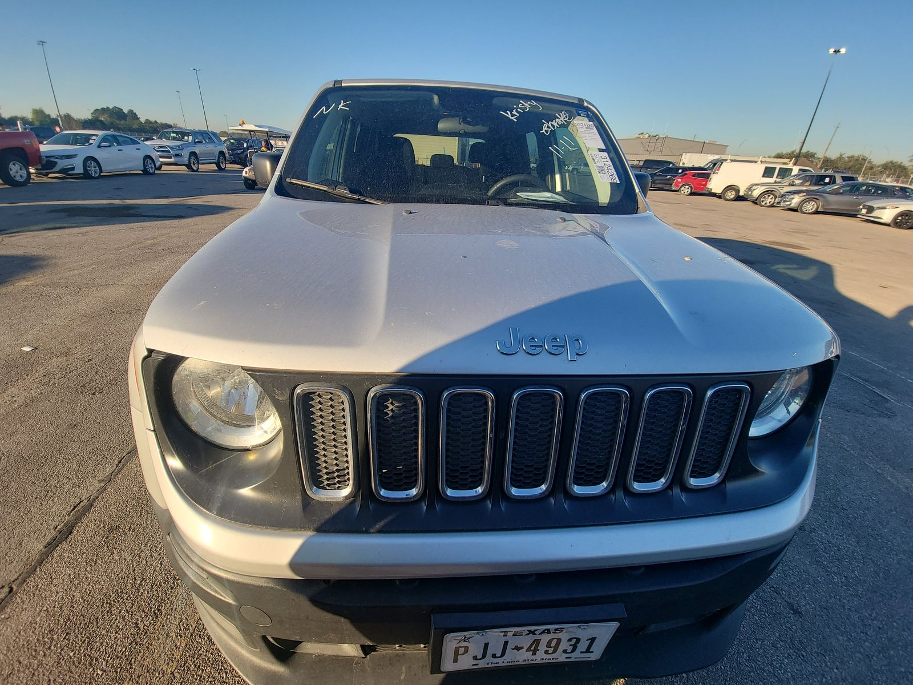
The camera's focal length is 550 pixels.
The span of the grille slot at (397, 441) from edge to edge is 0.10m.
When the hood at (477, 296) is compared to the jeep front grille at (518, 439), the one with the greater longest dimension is the hood.
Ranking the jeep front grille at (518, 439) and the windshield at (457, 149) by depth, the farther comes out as the windshield.
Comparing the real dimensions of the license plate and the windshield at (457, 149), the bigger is the windshield.
